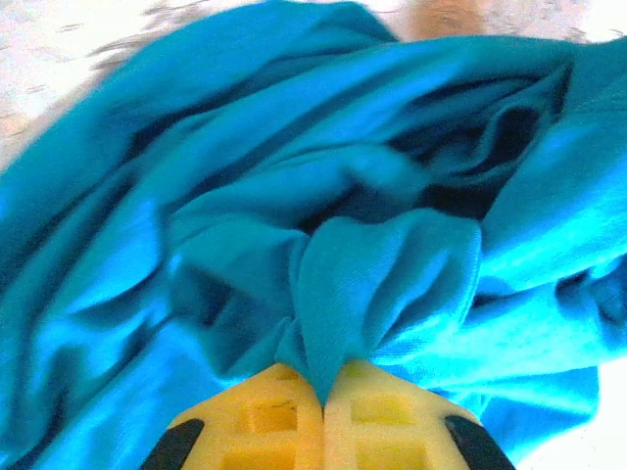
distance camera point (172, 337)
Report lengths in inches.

About 5.7 in.

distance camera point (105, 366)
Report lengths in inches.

About 5.7 in.

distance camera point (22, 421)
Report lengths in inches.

About 5.7 in.

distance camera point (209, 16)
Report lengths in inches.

About 6.2 in.

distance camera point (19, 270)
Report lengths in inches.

About 6.0 in.

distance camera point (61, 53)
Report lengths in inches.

About 6.3 in.

